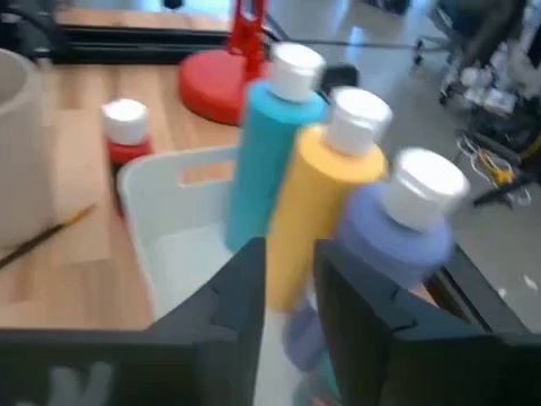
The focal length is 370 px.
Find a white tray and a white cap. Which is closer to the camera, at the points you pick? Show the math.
White tray: pixel (175, 212), depth ≈ 29.0 cm
White cap: pixel (427, 187), depth ≈ 14.0 cm
Compare the depths: 14.0 < 29.0
Answer: white cap
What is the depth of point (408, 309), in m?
0.065
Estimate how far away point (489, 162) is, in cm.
203.0
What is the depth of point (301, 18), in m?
3.200
